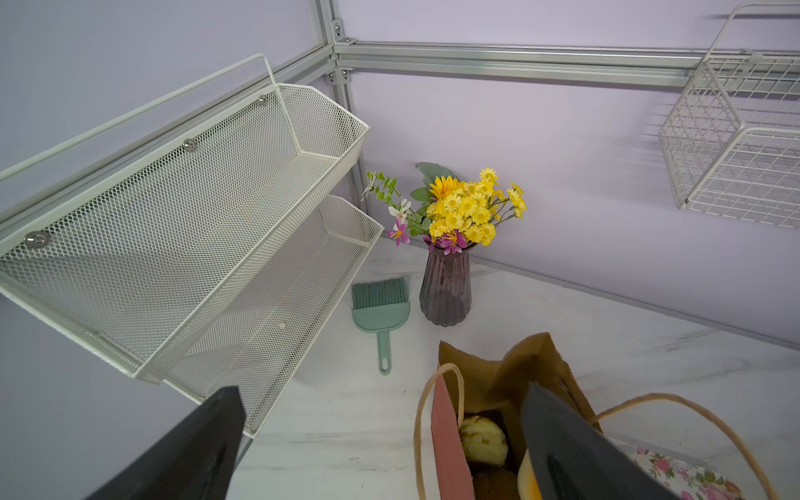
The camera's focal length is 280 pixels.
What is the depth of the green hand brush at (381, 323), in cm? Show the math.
Real span ≈ 18.7 cm
Edge pixels: (379, 281), (384, 375)
Apparent span = √((384 - 379)² + (375 - 281)²) = 94 px
Depth = focal length · real span / apparent span = 280 · 18.7 / 94 = 55.7 cm
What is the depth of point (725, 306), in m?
0.501
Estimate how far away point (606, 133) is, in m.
0.411
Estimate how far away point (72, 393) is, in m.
0.289
